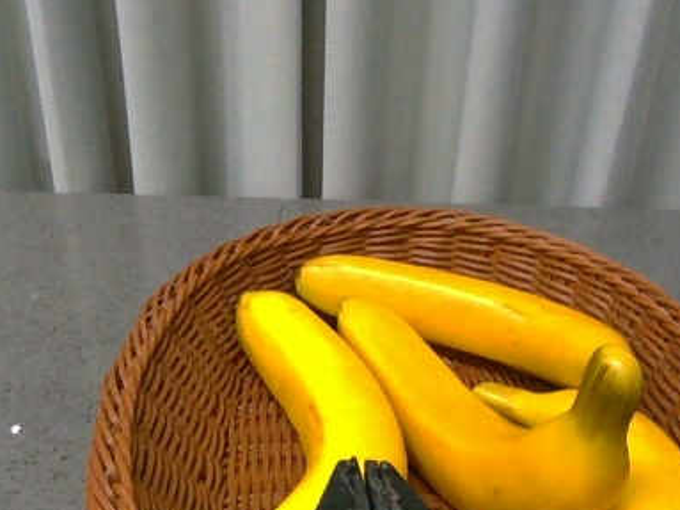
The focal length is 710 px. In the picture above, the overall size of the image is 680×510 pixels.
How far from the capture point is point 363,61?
1.951ft

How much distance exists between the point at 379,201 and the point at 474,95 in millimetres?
120

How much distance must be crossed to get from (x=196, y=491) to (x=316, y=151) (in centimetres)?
41.2

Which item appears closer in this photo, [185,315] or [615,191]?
[185,315]

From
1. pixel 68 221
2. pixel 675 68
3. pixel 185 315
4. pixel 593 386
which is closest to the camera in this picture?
pixel 593 386

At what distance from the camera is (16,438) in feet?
1.069

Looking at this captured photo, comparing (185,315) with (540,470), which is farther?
(185,315)

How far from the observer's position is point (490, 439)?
0.263 meters

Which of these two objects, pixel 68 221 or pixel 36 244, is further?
pixel 68 221

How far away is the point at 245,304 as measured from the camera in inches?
14.10

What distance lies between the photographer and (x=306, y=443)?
289mm

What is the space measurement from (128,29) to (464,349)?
38.8cm

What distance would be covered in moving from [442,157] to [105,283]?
32.6 centimetres

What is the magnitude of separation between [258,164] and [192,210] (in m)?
0.076

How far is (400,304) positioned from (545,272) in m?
0.083

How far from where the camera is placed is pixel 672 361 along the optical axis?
1.047 ft

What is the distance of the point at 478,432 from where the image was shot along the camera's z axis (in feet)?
0.888

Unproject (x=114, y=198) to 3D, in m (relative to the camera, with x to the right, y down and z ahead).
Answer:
(-0.200, -0.051, 0.621)

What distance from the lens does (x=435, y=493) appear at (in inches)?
11.54

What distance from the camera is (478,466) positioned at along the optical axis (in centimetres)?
25.7

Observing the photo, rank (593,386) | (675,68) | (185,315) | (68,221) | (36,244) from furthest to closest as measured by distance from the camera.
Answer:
1. (675,68)
2. (68,221)
3. (36,244)
4. (185,315)
5. (593,386)

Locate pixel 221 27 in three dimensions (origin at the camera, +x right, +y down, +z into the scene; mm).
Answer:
(-100, -189, 600)

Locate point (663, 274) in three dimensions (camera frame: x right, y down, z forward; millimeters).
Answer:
(229, 15, 523)
